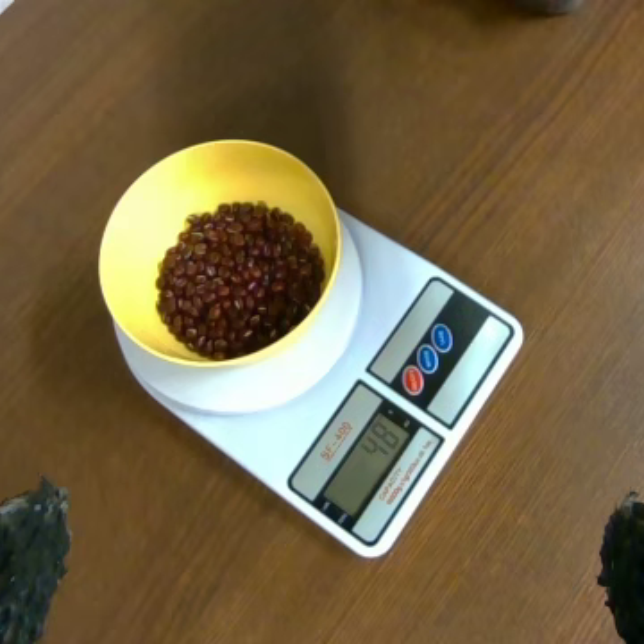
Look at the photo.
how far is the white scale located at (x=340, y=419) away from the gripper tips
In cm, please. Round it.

About 22 centimetres straight-line.

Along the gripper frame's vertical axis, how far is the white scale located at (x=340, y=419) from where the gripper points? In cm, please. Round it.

It's 11 centimetres down.

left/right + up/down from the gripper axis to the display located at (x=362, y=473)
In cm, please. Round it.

Go 1 centimetre right and 13 centimetres down.

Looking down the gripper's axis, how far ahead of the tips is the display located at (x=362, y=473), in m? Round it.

0.17 metres from the fingertips.

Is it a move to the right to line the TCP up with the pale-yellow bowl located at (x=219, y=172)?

No

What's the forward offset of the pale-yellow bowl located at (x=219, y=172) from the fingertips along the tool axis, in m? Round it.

Something like 0.25 metres.

